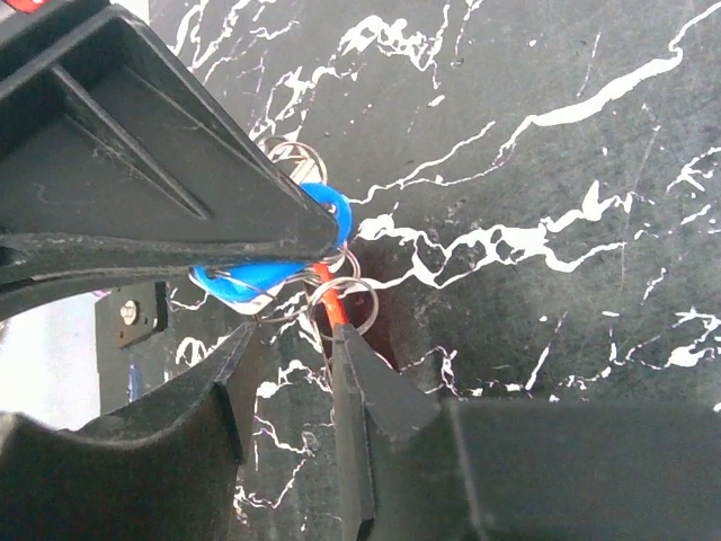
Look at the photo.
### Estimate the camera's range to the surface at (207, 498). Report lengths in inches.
3.3 inches or so.

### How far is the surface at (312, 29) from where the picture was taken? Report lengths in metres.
Close to 0.285 metres.

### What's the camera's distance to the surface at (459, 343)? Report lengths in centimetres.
Looks like 20.4 centimetres.

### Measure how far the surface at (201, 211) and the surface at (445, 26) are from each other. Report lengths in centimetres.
Around 16.4 centimetres.

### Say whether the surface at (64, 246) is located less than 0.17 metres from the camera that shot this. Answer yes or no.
Yes.

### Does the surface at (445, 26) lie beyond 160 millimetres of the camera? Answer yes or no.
Yes.

